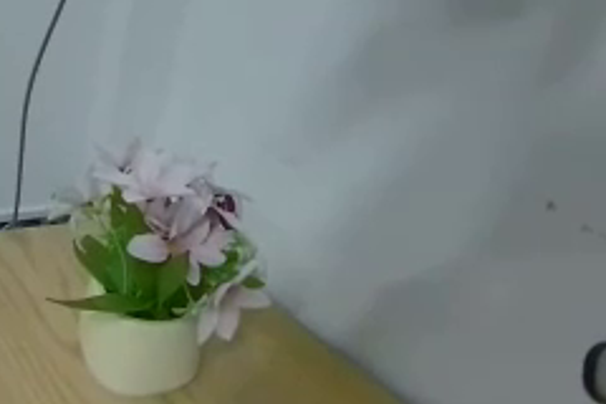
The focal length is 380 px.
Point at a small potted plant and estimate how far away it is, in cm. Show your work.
Position in the image: (167, 261)
Endpoints: (68, 307), (238, 226)
Size in pixels = √((238 − 68)² + (307 − 226)²) = 188 px
Actual size ≈ 15.0 cm
Distance from the camera = focal length × actual size ÷ size in pixels = 380 × 15.0 ÷ 188 = 30.3 cm
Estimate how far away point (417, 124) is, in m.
0.39
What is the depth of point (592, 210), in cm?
29.9
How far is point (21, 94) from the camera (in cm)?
50.5
